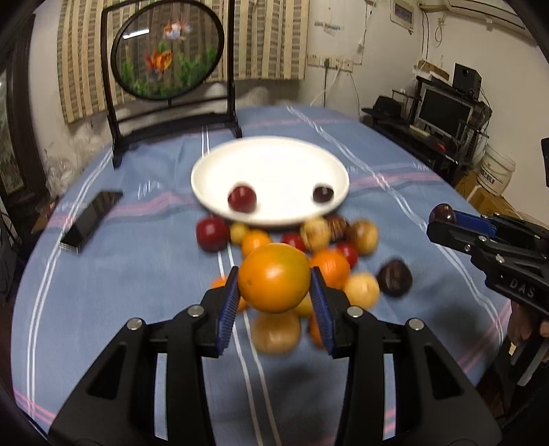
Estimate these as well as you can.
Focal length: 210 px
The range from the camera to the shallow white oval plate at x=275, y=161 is forty centimetres.
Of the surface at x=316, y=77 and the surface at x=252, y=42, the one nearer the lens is the surface at x=252, y=42.
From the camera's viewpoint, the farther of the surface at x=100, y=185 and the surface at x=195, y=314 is the surface at x=100, y=185.
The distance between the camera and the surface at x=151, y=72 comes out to thirty-seven centimetres.
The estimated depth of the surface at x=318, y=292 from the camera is nine centimetres.
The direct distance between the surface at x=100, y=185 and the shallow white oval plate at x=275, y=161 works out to thirty-nine centimetres.
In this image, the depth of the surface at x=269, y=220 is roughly twenty-four centimetres.
